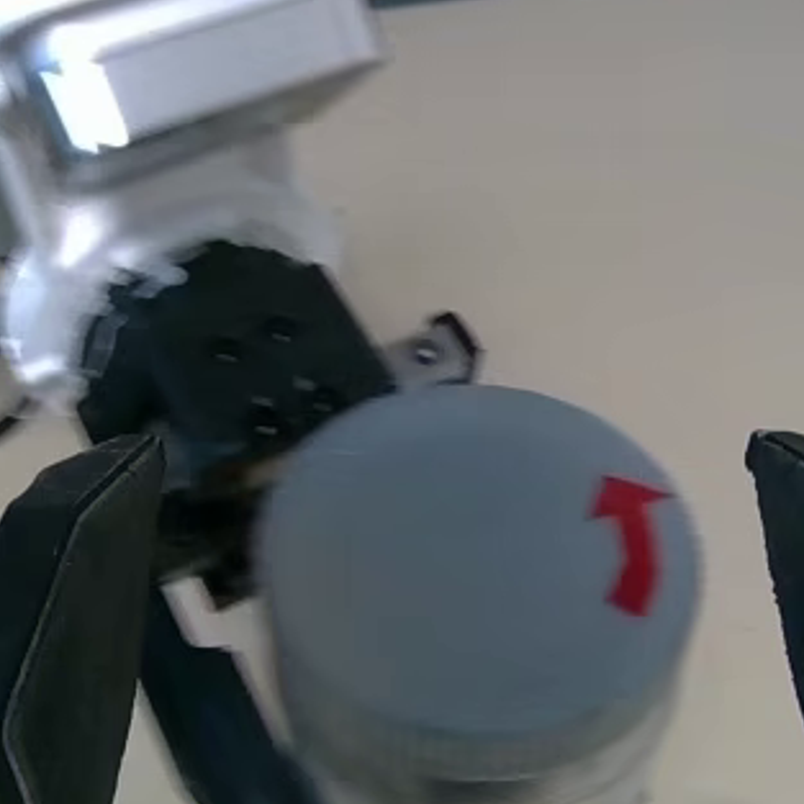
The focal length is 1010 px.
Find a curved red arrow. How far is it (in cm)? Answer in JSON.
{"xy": [620, 499], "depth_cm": 11.5}
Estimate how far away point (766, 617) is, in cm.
35.8
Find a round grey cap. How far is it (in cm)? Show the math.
Pixel: (479, 558)
Endpoints: (260, 581), (697, 581)
Apparent size = 697 - 260 = 437 px
Real size ≈ 4.7 cm
Depth = focal length * real size / apparent size = 1010 * 4.7 / 437 = 10.9 cm
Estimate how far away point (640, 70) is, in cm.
66.5
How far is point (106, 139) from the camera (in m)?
0.146
